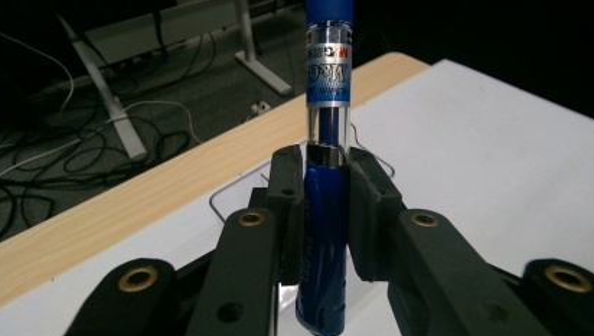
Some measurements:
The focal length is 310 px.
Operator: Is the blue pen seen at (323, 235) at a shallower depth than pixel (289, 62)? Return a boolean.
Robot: True
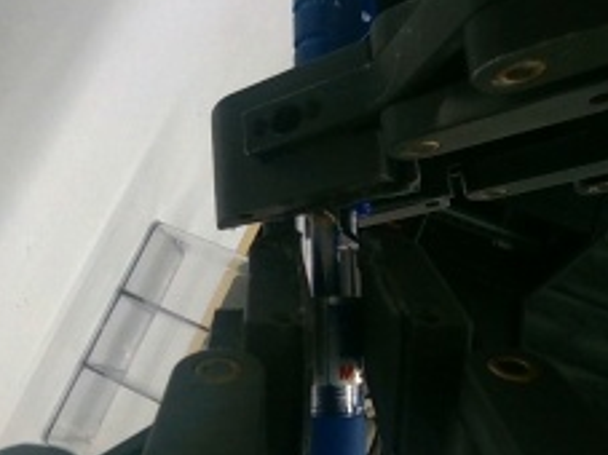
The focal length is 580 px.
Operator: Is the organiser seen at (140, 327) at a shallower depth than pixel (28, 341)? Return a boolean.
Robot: False
